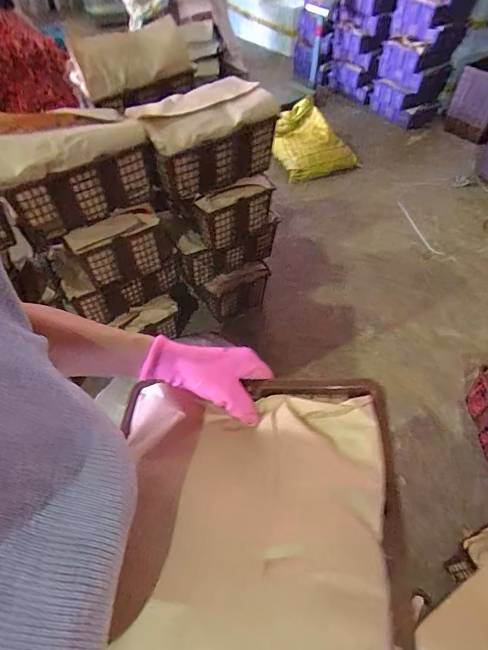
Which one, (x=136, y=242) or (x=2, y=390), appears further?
(x=136, y=242)

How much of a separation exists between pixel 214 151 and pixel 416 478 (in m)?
1.46

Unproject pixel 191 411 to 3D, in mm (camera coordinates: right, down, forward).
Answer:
(-60, 100, 457)

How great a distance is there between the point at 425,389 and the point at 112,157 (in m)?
1.56

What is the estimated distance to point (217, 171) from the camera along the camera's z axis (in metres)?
1.45

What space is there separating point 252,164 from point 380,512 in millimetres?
1371

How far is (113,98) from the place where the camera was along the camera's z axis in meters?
1.55

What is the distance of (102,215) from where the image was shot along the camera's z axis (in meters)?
1.33

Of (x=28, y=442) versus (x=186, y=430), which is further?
(x=186, y=430)

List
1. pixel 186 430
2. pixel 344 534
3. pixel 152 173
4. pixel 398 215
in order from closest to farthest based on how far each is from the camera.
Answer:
1. pixel 344 534
2. pixel 186 430
3. pixel 152 173
4. pixel 398 215

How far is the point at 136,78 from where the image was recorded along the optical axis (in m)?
1.64

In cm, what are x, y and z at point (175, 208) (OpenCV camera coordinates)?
(-27.2, -46.7, 158.5)

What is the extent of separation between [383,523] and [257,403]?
0.573 ft

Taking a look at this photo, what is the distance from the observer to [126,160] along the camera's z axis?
1.26m

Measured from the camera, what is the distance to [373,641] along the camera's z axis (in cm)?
29.9

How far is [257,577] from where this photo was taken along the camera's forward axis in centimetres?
32.8

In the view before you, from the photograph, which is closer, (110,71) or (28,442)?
(28,442)

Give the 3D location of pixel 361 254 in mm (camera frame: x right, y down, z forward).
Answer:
(747, -447, 2541)

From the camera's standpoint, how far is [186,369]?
445 millimetres

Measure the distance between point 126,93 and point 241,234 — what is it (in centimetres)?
70.8

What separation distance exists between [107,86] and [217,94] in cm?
50.6

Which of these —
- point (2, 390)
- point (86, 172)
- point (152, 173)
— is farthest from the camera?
point (152, 173)

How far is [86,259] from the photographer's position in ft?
4.25
